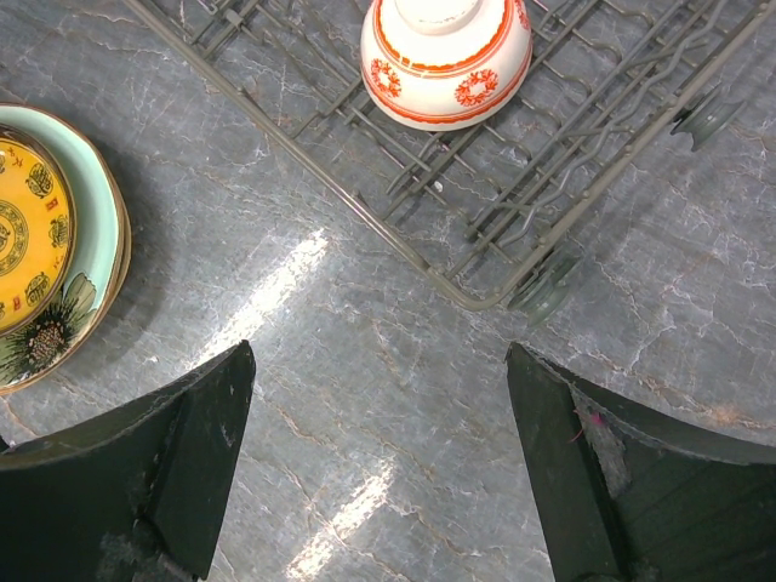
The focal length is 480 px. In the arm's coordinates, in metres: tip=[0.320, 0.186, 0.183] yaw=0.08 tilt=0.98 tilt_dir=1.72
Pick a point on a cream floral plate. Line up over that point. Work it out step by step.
Cream floral plate: at (39, 346)
Going straight down, the gripper lands at: (408, 352)
Offset right in the picture ≈ -0.249 m
Offset up in the picture ≈ 0.004 m
Picture right, in the arm's axes = (cos(yaw), sin(yaw)) = (cos(0.08), sin(0.08)) = (0.997, 0.080)
Picture up, in the arm's axes = (-sin(yaw), cos(yaw)) = (-0.080, 0.997)
Move = offset right × picture right + offset up × picture up = -0.249 × (0.997, 0.080) + 0.004 × (-0.080, 0.997) = (-0.249, -0.016) m
New position = tip + move = (0.320, 0.186) + (-0.249, -0.016) = (0.071, 0.170) m
Distance to move = √((-0.249)² + (-0.016)²) = 0.250 m
Lined up before the move (within 0.02 m)? 0.250 ≥ 0.02, so no
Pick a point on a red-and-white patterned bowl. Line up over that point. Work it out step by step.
Red-and-white patterned bowl: at (445, 63)
Going straight down, the gripper lands at: (408, 352)
Offset right in the picture ≈ 0.026 m
Offset up in the picture ≈ 0.165 m
Picture right, in the arm's axes = (cos(yaw), sin(yaw)) = (cos(0.08), sin(0.08)) = (0.997, 0.080)
Picture up, in the arm's axes = (-sin(yaw), cos(yaw)) = (-0.080, 0.997)
Move = offset right × picture right + offset up × picture up = 0.026 × (0.997, 0.080) + 0.165 × (-0.080, 0.997) = (0.013, 0.167) m
New position = tip + move = (0.320, 0.186) + (0.013, 0.167) = (0.333, 0.353) m
Distance to move = √(0.013² + 0.167²) = 0.168 m
Lined up before the move (within 0.02 m)? 0.168 ≥ 0.02, so no
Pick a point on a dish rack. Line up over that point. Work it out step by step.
Dish rack: at (478, 203)
Going straight down, the gripper lands at: (408, 352)
Offset right in the picture ≈ 0.048 m
Offset up in the picture ≈ 0.099 m
Picture right, in the arm's axes = (cos(yaw), sin(yaw)) = (cos(0.08), sin(0.08)) = (0.997, 0.080)
Picture up, in the arm's axes = (-sin(yaw), cos(yaw)) = (-0.080, 0.997)
Move = offset right × picture right + offset up × picture up = 0.048 × (0.997, 0.080) + 0.099 × (-0.080, 0.997) = (0.040, 0.103) m
New position = tip + move = (0.320, 0.186) + (0.040, 0.103) = (0.360, 0.289) m
Distance to move = √(0.040² + 0.103²) = 0.110 m
Lined up before the move (within 0.02 m)? 0.110 ≥ 0.02, so no
